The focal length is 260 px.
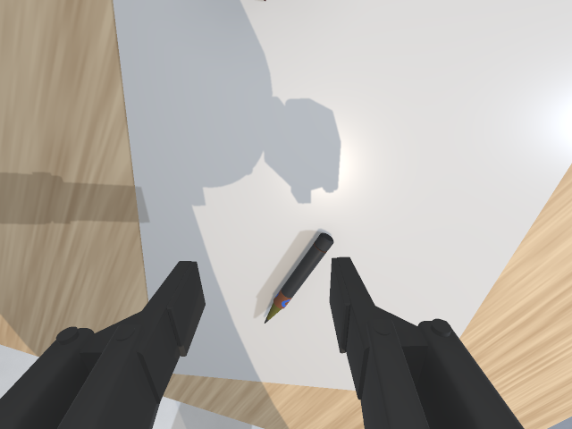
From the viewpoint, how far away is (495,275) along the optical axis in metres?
0.187

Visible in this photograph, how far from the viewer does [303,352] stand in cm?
22.4

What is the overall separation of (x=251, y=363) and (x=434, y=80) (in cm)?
24.5

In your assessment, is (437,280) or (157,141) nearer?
(157,141)

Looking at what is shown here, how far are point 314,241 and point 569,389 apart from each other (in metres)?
0.297

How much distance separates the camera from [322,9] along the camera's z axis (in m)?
0.119

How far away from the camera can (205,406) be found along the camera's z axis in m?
0.262

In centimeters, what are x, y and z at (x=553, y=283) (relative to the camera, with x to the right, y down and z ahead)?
(19.4, 5.0, 19.0)

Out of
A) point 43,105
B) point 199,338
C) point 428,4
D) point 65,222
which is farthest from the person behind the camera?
point 199,338

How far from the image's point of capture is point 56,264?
0.607 feet

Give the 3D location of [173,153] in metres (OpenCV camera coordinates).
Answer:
(-0.064, -0.035, 0.149)

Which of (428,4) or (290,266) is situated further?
(290,266)

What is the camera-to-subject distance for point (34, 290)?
0.196 metres

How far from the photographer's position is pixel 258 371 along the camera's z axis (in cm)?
23.6

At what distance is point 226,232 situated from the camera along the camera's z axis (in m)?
0.172

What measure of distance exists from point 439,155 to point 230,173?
0.120m

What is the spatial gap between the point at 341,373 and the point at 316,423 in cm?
8.7

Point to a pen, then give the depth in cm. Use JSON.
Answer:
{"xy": [300, 273], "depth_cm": 17.5}
